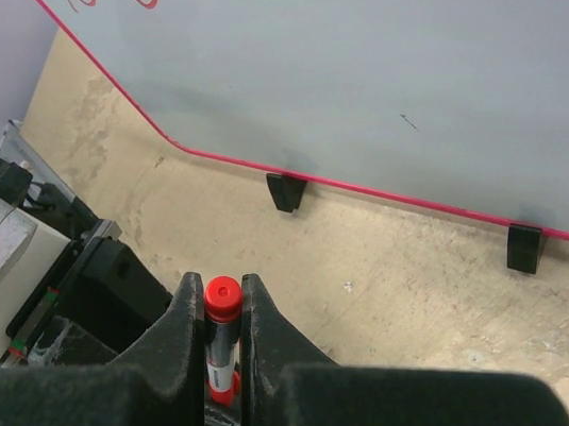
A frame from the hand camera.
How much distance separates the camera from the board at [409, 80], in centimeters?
18.7 cm
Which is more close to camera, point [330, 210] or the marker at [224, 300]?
The marker at [224, 300]
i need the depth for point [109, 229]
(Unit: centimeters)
21.5 cm
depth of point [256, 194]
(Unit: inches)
14.1 in
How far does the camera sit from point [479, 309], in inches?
10.1 in
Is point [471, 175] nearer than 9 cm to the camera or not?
No
